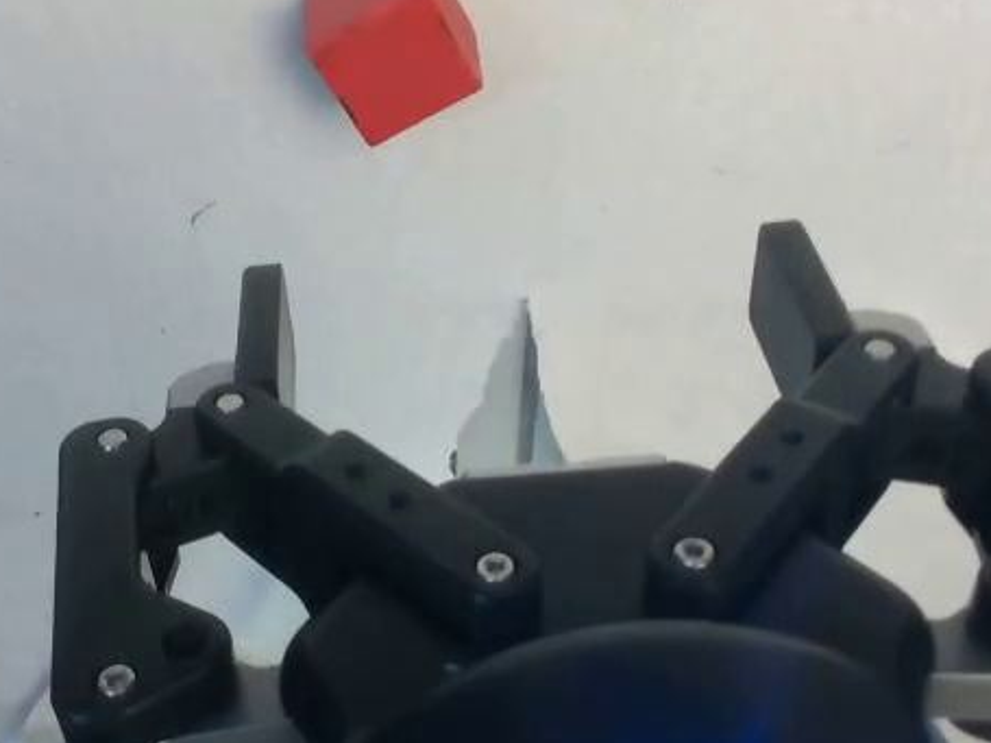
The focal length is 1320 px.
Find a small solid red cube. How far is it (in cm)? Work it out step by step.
Position in the image: (395, 31)
Opposite edges: (321, 76), (458, 1)
Apparent size = sqrt((458 - 321)^2 + (76 - 1)^2) = 156 px
Real size: about 5.8 cm
Depth = focal length * real size / apparent size = 1320 * 5.8 / 156 = 49.1 cm
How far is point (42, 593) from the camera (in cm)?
75.9
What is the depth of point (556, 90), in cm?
54.6
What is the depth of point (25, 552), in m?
0.735
